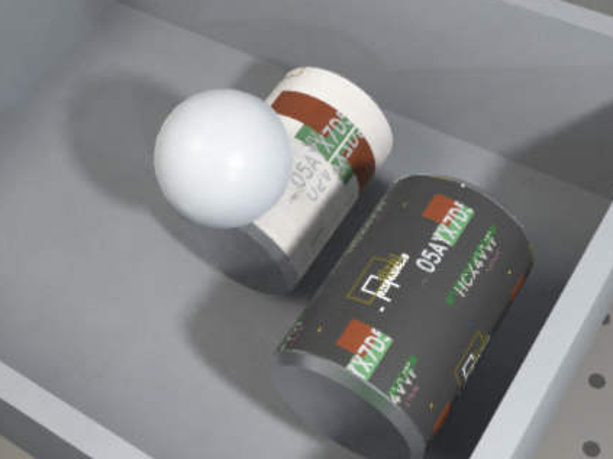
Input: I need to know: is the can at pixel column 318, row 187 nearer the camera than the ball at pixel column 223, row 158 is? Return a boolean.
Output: false
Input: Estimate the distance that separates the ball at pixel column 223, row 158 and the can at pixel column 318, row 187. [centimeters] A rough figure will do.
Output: 9 cm
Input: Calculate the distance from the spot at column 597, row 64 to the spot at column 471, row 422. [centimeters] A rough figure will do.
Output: 19 cm
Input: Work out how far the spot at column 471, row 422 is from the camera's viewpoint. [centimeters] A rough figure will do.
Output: 47 cm
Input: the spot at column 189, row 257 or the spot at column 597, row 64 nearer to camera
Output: the spot at column 597, row 64
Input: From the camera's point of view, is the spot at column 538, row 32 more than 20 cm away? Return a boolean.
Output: true
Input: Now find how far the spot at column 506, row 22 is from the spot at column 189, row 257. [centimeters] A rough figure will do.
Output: 21 cm
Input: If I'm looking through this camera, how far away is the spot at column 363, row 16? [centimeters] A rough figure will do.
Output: 53 cm
